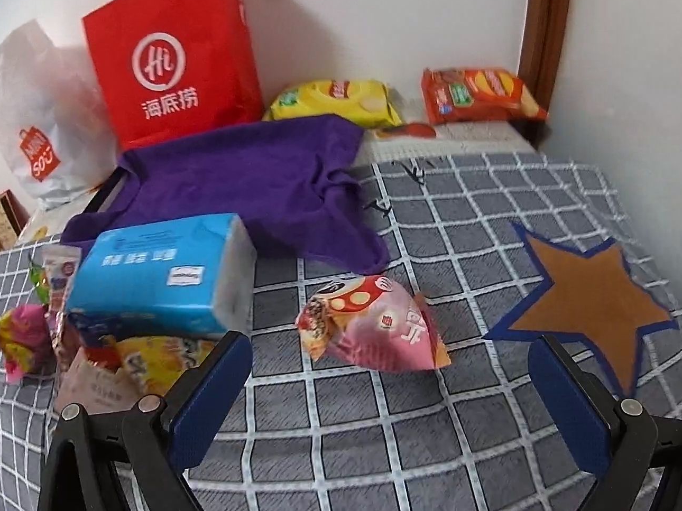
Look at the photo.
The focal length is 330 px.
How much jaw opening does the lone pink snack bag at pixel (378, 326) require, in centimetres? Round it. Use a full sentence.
The breadth of the lone pink snack bag at pixel (378, 326) is about 8 cm.

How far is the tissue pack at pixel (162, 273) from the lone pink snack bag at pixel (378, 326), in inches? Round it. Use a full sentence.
The 3D distance between the tissue pack at pixel (162, 273) and the lone pink snack bag at pixel (378, 326) comes to 6 in.

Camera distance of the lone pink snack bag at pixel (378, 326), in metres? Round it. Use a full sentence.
Measured from the camera, the lone pink snack bag at pixel (378, 326) is 0.17 m away.

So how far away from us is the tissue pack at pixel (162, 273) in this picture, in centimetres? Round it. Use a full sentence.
Measured from the camera, the tissue pack at pixel (162, 273) is 18 cm away.

